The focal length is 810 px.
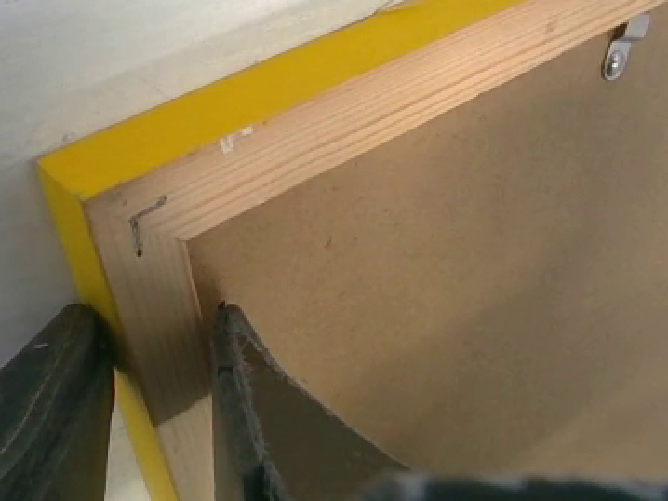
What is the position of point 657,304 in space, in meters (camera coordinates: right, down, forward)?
(0.089, 0.015, 0.248)

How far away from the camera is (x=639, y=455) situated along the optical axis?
11.23 inches

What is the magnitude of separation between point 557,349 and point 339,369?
0.07 meters

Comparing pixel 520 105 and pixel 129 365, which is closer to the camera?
pixel 129 365

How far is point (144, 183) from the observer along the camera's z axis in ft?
0.41

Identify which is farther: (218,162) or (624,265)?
(624,265)

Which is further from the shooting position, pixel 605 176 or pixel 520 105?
pixel 605 176

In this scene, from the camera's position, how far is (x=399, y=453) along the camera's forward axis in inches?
8.19

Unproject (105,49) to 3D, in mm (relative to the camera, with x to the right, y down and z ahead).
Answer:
(-37, -33, 126)

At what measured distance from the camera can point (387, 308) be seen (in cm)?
18.1

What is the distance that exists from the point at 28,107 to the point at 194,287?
4.2 centimetres

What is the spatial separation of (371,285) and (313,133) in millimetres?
46

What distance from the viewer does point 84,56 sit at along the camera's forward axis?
12.4cm

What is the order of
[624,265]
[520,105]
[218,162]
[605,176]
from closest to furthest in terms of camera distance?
[218,162], [520,105], [605,176], [624,265]

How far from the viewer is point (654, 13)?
18.9 centimetres

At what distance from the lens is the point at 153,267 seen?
132 millimetres

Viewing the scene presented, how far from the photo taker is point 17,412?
0.09m

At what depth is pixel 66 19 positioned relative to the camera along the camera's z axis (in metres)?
0.12

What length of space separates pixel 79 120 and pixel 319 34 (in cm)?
5.0

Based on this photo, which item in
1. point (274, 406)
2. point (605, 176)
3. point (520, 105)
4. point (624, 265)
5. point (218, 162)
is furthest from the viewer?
point (624, 265)

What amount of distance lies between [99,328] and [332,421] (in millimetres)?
56

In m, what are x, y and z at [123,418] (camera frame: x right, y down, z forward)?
(-0.043, 0.034, 0.161)

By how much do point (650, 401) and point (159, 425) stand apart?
7.02 inches
